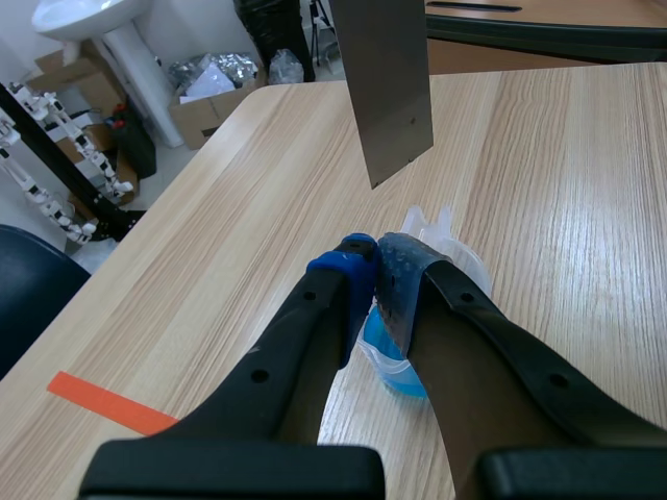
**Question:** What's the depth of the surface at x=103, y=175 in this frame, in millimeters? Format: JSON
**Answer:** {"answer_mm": 1847}

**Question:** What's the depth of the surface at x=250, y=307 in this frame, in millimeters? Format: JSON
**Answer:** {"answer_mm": 384}

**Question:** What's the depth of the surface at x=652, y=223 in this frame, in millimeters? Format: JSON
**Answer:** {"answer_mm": 336}

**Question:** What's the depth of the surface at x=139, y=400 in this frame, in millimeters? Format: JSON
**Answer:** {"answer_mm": 348}

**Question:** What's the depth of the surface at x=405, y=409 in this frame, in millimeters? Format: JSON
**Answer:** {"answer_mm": 286}

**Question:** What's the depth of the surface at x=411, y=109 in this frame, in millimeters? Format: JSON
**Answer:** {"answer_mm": 204}

